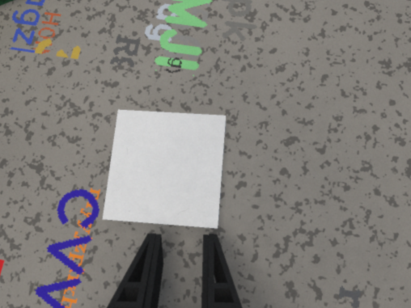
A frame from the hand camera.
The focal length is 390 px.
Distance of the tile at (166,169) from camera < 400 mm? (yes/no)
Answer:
Yes
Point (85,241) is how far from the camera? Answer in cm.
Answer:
16.9 cm
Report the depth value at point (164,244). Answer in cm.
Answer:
16.6 cm
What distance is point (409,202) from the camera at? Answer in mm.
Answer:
161 mm
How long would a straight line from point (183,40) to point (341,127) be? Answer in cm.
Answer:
8.5 cm
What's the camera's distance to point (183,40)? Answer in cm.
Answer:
18.6 cm
